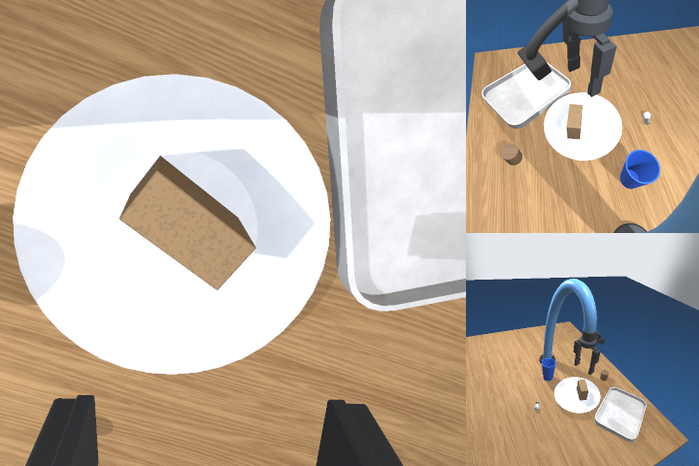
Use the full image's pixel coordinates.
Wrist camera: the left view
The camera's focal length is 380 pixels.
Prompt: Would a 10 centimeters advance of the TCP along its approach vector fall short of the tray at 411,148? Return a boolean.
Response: true

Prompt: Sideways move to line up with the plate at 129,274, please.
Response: 4.9 centimeters left

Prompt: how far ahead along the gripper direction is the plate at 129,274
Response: 18.1 centimeters

